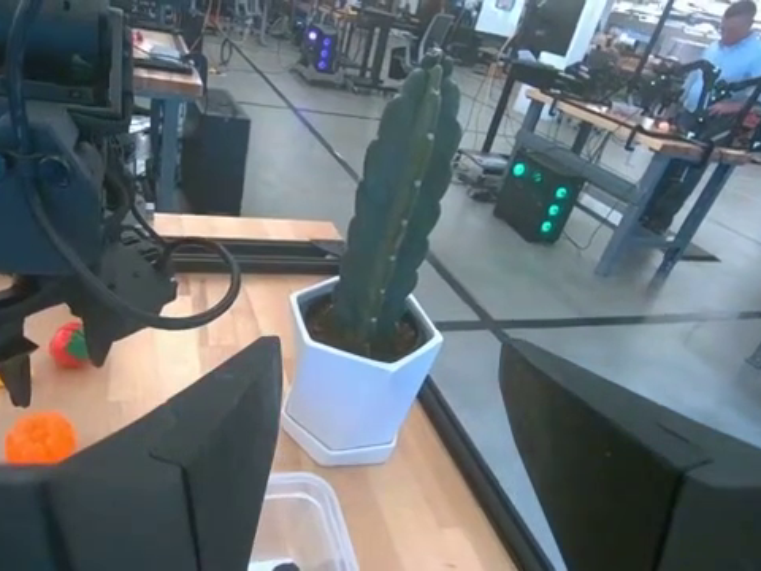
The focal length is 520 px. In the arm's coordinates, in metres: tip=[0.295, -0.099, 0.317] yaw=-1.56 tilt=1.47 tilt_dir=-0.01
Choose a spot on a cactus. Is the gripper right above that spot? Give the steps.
Cactus: at (409, 151)
Where the gripper would land: below the image
Error right in the image ≈ 0.047 m
Error up in the image ≈ 0.289 m
Image right, in the arm's axes = (cos(yaw), sin(yaw)) = (cos(-1.56), sin(-1.56)) = (0.011, -1.000)
Image up, in the arm's axes = (-sin(yaw), cos(yaw)) = (1.000, 0.011)
Move = error right × image right + error up × image up = 0.047 × (0.011, -1.000) + 0.289 × (1.000, 0.011) = (0.290, -0.044) m
New position = tip + move = (0.295, -0.099) + (0.290, -0.044) = (0.585, -0.143) m
Length of the move = √(0.290² + (-0.044)²) = 0.293 m
Lined up (within 0.02 m)? 0.293 ≥ 0.02, so no
